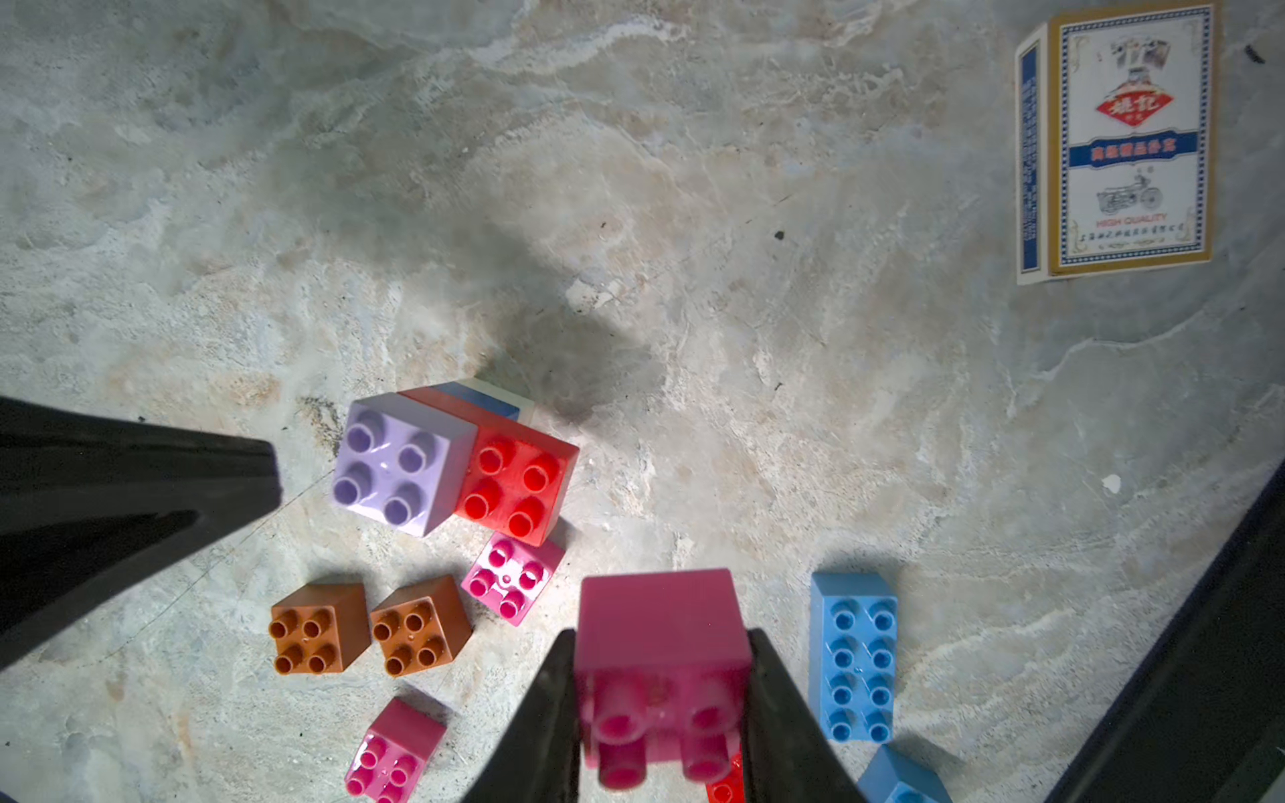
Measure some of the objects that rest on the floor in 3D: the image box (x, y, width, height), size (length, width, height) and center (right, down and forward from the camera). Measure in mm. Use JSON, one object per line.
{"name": "brown toy brick", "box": [371, 575, 102, 102], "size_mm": [34, 33, 24], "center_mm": [-103, 97, 215]}
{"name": "brown toy brick", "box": [269, 584, 101, 91], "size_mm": [34, 33, 23], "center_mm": [-151, 98, 220]}

